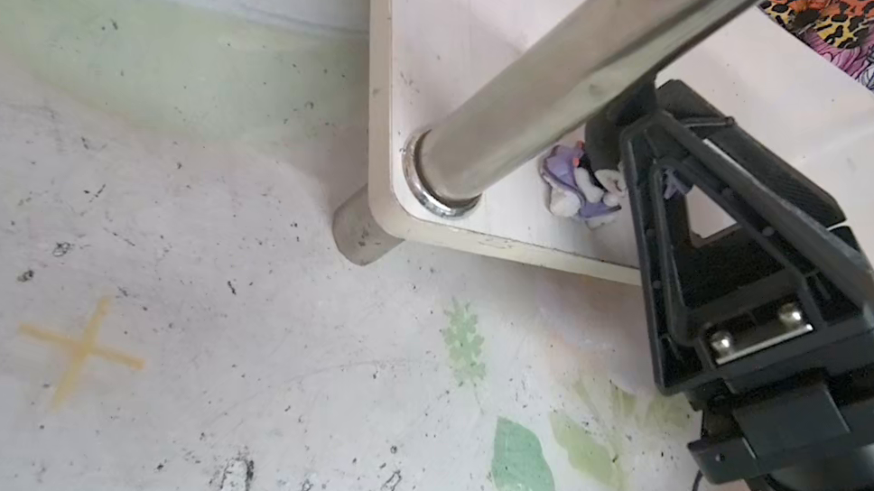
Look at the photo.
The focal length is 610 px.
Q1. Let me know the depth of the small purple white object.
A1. around 22.2 cm

